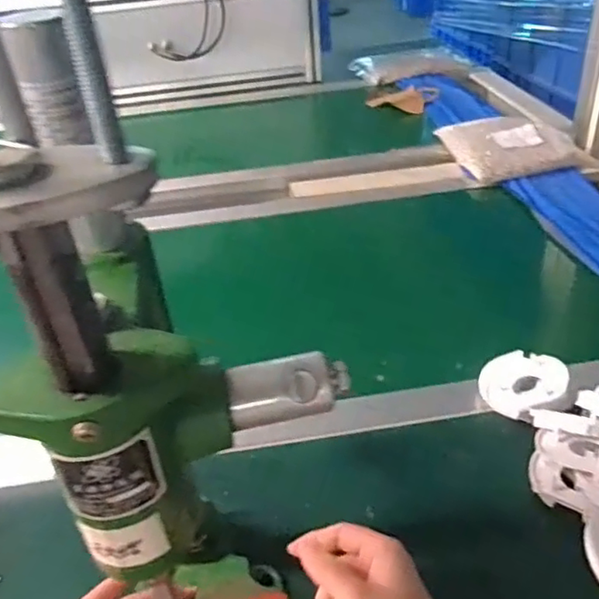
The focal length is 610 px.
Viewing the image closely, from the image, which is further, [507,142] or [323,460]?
[507,142]

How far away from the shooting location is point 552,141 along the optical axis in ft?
3.23

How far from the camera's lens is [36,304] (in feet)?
0.59

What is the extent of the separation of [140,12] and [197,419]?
1323mm

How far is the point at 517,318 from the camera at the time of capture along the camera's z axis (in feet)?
3.94

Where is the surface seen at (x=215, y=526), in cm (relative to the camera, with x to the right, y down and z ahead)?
(-6.0, 16.0, 43.5)

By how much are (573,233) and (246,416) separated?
2.238 ft

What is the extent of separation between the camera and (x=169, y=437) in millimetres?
222

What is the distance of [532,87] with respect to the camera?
1607mm

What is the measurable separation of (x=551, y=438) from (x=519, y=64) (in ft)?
4.87

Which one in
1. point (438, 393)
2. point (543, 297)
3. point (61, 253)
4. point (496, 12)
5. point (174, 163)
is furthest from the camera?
point (496, 12)

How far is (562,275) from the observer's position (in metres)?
1.17

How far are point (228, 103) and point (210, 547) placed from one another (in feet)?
3.79

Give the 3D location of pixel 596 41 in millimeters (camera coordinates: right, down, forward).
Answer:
(481, -419, 976)

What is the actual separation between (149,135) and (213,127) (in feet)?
0.60

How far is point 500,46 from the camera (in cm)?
174.9

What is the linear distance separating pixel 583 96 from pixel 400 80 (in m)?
0.51

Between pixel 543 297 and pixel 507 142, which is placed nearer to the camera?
pixel 507 142

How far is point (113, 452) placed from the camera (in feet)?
0.68

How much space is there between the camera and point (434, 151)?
3.522 ft

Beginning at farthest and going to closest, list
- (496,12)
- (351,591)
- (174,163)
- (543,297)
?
(496,12) > (174,163) > (543,297) > (351,591)

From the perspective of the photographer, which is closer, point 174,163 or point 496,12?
point 174,163

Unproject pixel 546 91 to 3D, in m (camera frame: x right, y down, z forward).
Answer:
(0.628, -0.530, 1.531)
